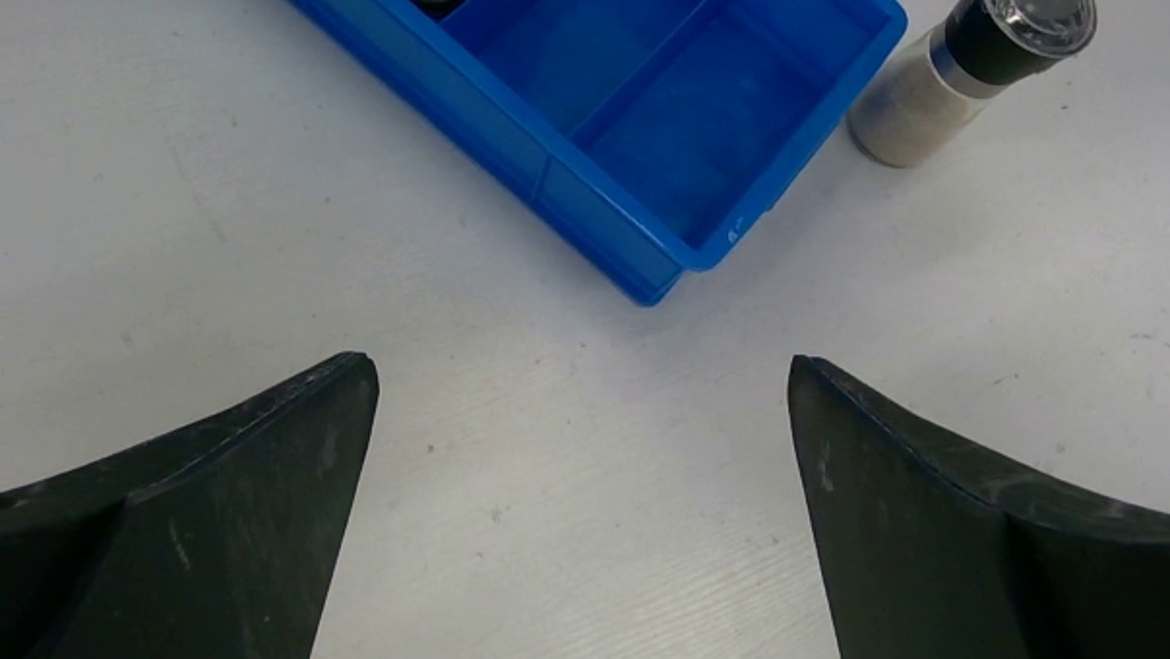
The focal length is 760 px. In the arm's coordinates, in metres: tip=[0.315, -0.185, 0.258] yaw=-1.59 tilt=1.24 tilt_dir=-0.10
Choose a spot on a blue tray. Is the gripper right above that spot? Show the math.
Blue tray: pixel (616, 109)
Going straight down, the gripper lands at: (478, 483)
Offset right in the image ≈ 0.059 m
Offset up in the image ≈ 0.196 m
Image right, in the arm's axes = (cos(yaw), sin(yaw)) = (cos(-1.59), sin(-1.59)) = (-0.019, -1.000)
Image up, in the arm's axes = (-sin(yaw), cos(yaw)) = (1.000, -0.019)
Move = offset right × image right + offset up × image up = 0.059 × (-0.019, -1.000) + 0.196 × (1.000, -0.019) = (0.195, -0.063) m
New position = tip + move = (0.315, -0.185) + (0.195, -0.063) = (0.510, -0.248) m
Distance to move = √(0.195² + (-0.063)²) = 0.205 m
Lined up (within 0.02 m)? 0.205 ≥ 0.02, so no
